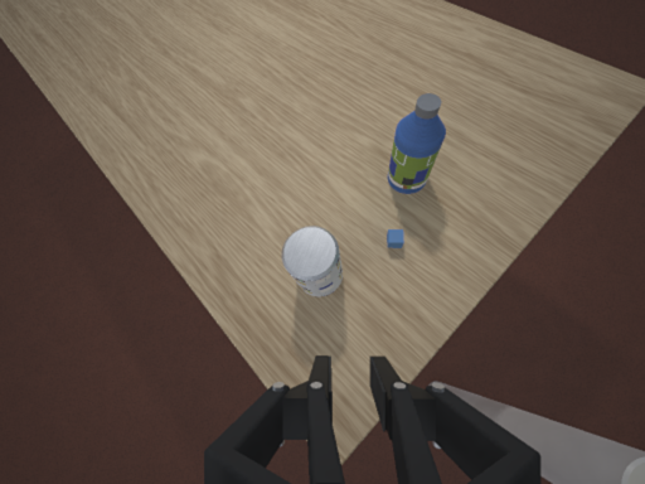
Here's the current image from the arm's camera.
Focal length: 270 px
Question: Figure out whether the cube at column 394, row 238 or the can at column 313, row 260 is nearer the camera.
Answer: The can

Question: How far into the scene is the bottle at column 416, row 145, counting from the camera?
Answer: 37.6 centimeters

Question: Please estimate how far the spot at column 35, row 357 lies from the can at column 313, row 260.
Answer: 182.0 centimeters

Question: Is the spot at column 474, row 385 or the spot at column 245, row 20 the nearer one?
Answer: The spot at column 245, row 20

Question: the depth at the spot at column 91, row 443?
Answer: 117.9 centimeters

